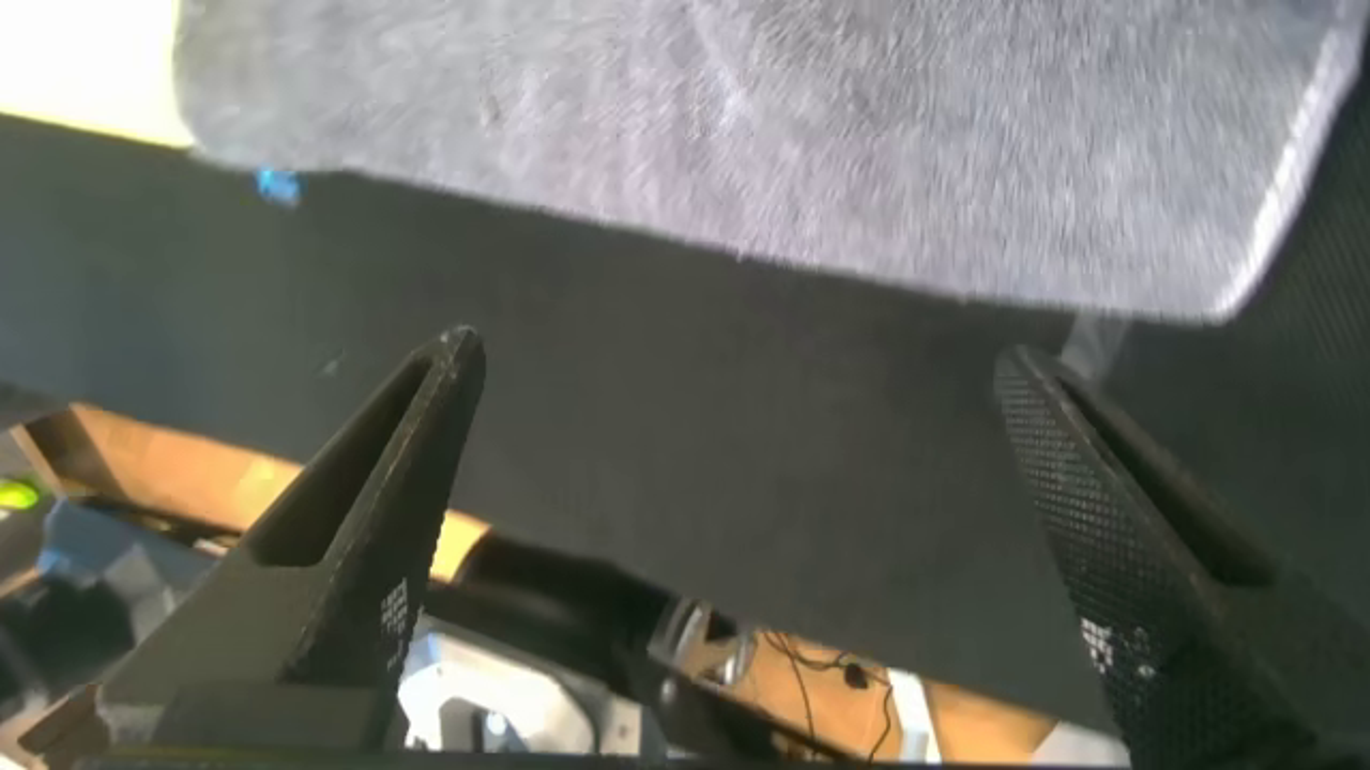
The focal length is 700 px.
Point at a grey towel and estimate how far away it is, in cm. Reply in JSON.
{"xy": [750, 129], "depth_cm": 19.9}
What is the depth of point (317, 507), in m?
0.088
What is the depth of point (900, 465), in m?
0.252
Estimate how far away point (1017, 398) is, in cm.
11.7
